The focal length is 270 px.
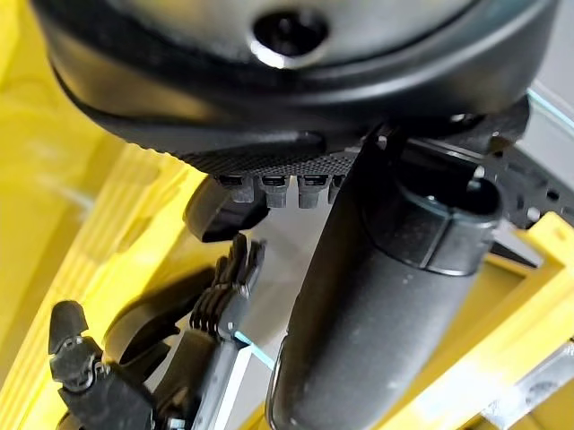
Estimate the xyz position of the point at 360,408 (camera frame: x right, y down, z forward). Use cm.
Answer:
(1.8, 5.4, 8.2)

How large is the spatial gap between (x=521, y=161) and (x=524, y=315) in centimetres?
14.2

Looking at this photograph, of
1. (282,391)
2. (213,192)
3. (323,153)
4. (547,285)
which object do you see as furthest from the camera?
(213,192)

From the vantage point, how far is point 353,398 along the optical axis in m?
0.080

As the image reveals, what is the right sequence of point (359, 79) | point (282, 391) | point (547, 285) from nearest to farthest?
point (359, 79), point (282, 391), point (547, 285)

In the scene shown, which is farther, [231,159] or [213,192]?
[213,192]

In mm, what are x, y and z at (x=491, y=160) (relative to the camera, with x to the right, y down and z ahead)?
(168, -59, 239)

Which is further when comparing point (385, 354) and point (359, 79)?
point (385, 354)

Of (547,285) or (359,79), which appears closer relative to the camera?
(359,79)

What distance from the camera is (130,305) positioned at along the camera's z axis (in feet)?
1.406

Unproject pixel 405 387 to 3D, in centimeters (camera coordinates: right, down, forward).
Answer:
(3.0, 4.6, 7.9)

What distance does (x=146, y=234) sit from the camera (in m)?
0.350

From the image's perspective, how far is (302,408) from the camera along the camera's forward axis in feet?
0.293

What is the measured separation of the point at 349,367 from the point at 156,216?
1.088 feet

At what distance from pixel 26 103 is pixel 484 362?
0.792 m

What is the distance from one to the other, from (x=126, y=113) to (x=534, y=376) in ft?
1.280

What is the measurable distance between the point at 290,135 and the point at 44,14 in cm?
4.5

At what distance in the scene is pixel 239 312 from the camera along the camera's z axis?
30.3 centimetres

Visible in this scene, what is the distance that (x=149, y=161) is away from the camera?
0.288 meters

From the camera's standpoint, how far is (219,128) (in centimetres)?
5.7

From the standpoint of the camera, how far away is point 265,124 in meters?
0.055

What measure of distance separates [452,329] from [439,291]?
28.6cm

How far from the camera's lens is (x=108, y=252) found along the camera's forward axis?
0.315m
